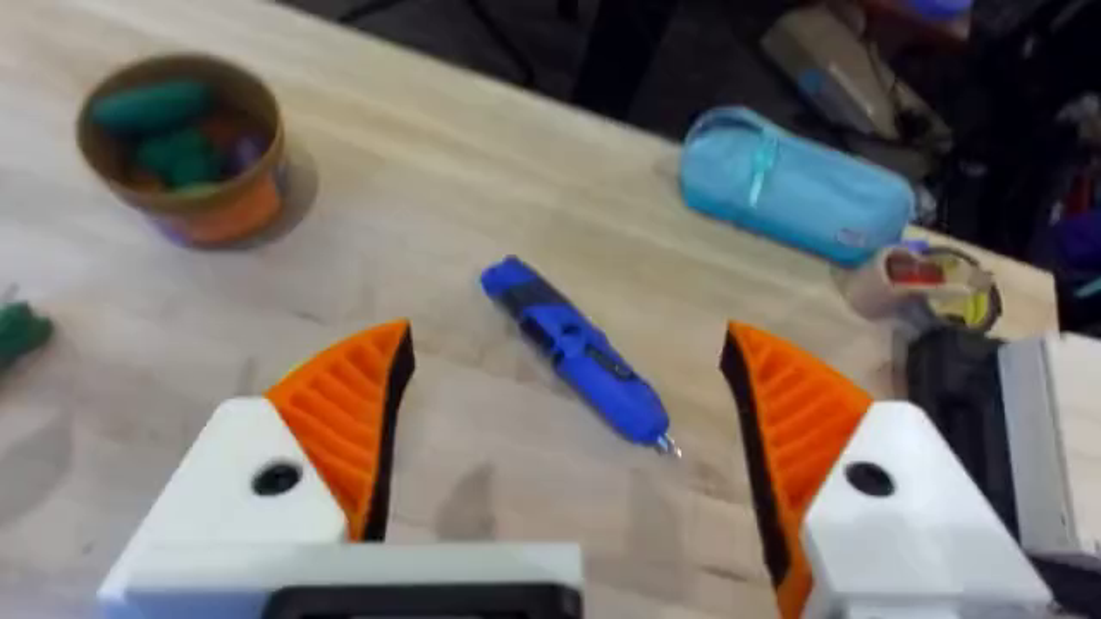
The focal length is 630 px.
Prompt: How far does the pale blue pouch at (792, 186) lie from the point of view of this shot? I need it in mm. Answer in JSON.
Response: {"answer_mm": 607}

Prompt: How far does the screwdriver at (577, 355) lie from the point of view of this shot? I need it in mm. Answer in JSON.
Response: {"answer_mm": 506}

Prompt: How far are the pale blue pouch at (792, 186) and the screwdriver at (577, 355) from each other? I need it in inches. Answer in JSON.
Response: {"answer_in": 11.0}

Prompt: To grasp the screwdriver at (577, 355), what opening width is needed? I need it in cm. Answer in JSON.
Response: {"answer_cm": 5.0}

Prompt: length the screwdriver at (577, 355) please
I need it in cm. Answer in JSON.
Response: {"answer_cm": 22.6}

